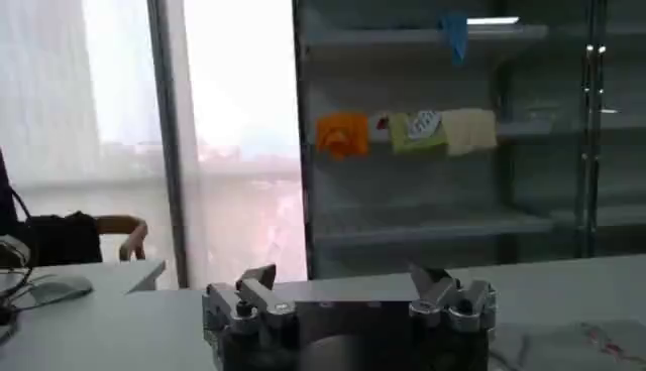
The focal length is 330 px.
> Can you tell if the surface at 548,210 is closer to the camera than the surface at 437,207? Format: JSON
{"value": true}
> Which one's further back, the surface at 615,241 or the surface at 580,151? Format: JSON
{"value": "surface at 615,241"}
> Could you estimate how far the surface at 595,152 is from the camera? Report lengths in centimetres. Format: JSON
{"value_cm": 109}
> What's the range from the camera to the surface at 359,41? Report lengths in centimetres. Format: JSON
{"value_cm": 115}
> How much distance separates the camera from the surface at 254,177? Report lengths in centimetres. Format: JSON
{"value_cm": 172}
